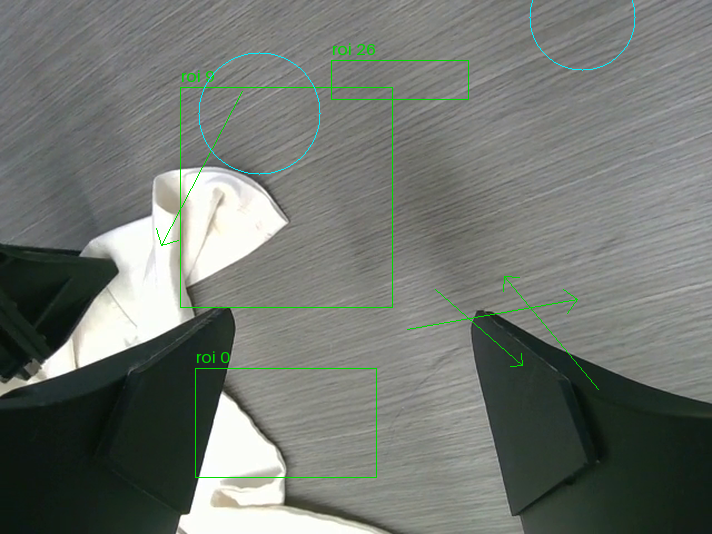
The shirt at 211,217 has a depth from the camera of 282 mm.
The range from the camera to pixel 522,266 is 232 mm.
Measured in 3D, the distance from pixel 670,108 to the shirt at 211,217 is 256 mm.
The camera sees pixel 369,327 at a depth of 266 mm.
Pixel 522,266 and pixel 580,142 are 67 mm apart.
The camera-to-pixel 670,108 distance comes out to 199 mm.
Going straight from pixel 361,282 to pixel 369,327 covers 29 mm.
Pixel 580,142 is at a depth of 213 mm.
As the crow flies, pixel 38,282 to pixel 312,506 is 230 mm.
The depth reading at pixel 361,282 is 262 mm.
